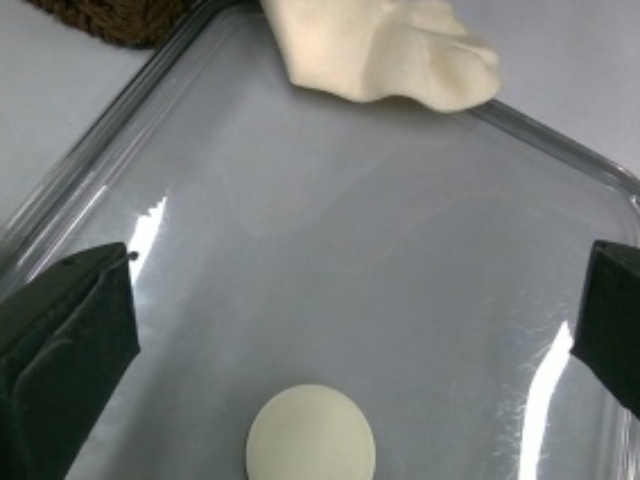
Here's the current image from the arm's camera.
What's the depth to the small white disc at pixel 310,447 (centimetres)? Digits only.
13.1
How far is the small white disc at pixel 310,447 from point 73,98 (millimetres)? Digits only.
132
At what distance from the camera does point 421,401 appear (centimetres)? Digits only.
14.8
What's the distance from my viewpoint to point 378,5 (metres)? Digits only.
0.194
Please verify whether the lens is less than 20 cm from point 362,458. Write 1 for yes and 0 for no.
1
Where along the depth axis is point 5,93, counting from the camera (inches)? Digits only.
6.0
